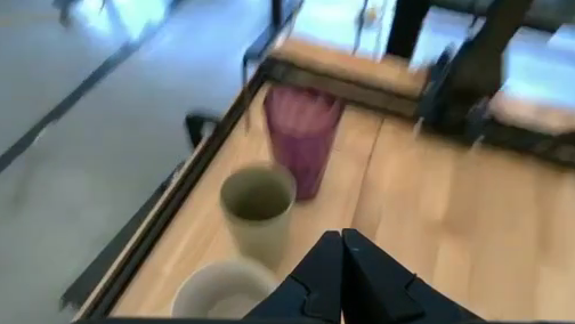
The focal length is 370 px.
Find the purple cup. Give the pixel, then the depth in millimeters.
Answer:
(302, 138), 426 millimeters

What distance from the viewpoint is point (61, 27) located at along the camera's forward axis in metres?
2.45

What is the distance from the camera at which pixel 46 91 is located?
2.06 meters

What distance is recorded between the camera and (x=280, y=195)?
41.8 cm

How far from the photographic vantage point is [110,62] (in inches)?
88.12

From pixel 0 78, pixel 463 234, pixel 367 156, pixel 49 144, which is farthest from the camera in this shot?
pixel 0 78

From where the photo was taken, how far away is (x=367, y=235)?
1.793 feet

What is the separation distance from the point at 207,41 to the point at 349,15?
97.8 cm

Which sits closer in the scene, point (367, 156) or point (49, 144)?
point (367, 156)

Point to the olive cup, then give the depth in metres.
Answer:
[258, 205], 0.435 metres

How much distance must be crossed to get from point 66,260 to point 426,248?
1.41m

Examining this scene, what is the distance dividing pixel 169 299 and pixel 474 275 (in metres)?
0.42

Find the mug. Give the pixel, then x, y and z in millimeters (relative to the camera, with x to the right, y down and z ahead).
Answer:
(224, 292), at (-70, 146, 407)

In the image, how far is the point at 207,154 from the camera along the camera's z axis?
0.61 m

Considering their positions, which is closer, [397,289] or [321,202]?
[397,289]

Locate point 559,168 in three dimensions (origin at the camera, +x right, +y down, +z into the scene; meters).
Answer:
(0.488, 0.011, 0.632)

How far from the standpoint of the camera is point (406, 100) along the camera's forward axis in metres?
0.71

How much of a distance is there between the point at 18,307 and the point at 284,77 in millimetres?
1297

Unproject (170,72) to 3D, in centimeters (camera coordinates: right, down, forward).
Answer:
(-66.6, -51.0, 217.9)

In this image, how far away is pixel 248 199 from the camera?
1.377 feet
